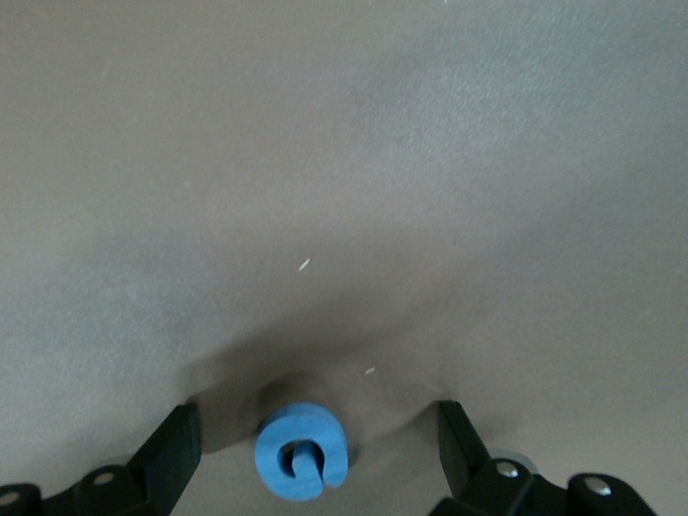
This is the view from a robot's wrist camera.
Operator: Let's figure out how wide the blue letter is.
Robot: Around 32 mm across.
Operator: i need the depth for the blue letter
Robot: Looks like 139 mm.
